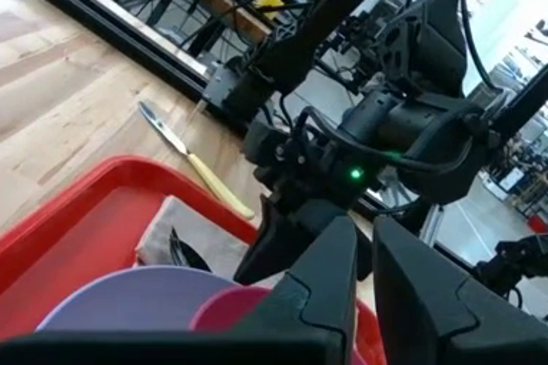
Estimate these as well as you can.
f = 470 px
How far away along the pointing direction is the tray located at (70, 244) from the gripper fingertips?
[a] 203 millimetres
[b] 335 millimetres
a
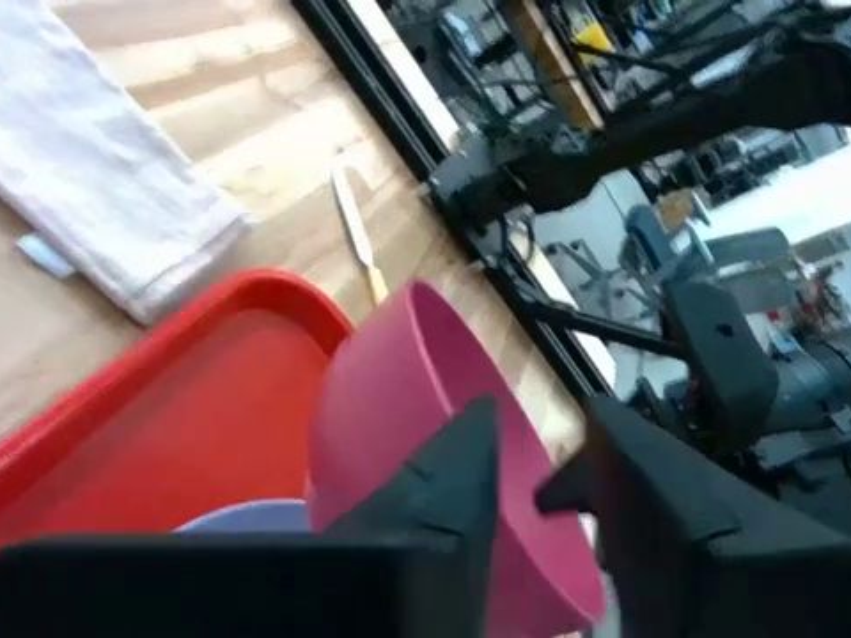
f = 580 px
How far away along the pointing direction is the red tray located at (171, 440) from the gripper fingertips?
[a] 177 millimetres
[b] 354 millimetres
a
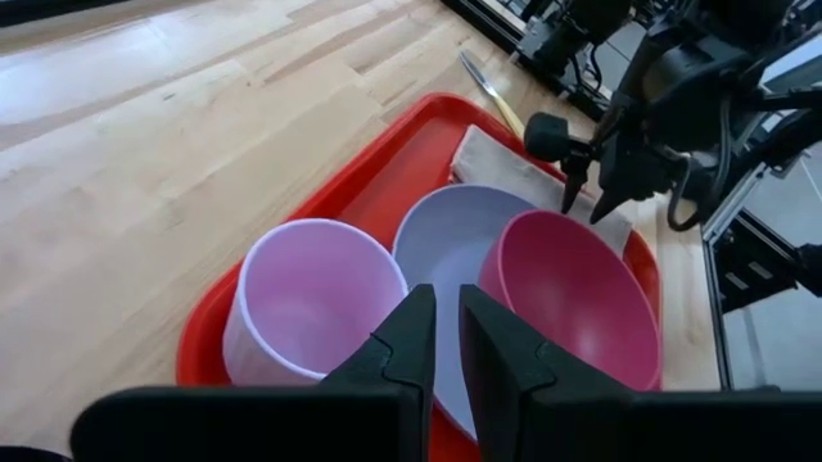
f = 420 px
How far away along the pointing direction is the tray located at (398, 171) from the gripper fingertips?
[a] 147 millimetres
[b] 318 millimetres
b
